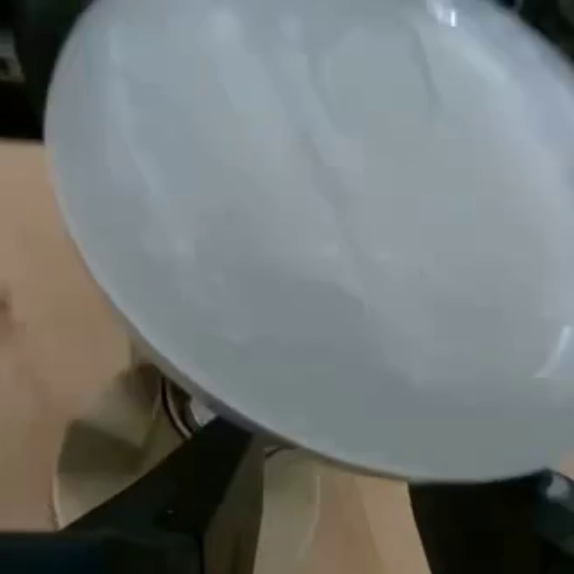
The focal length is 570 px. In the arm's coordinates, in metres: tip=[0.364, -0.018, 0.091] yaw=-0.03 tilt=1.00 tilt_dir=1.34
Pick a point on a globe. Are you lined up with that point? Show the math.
Globe: pixel (358, 229)
Where the gripper would land, going straight down: (338, 409)
Error right in the picture ≈ -0.016 m (measured parallel to the ground, though from here the point appears right of the landing spot)
Error up in the picture ≈ 0.002 m
Picture right, in the arm's axes = (cos(yaw), sin(yaw)) = (cos(-0.03), sin(-0.03)) = (1.000, -0.030)
Picture up, in the arm's axes = (-sin(yaw), cos(yaw)) = (0.030, 1.000)
Move = error right * picture right + error up * picture up = -0.016 * (1.000, -0.030) + 0.002 * (0.030, 1.000) = (-0.016, 0.002) m
Goal = tip + move = (0.364, -0.018) + (-0.016, 0.002) = (0.348, -0.016) m
Length of the move = sqrt((-0.016)^2 + 0.002^2) = 0.016 m
Lined up (within 0.02 m)? 0.016 < 0.02, so yes
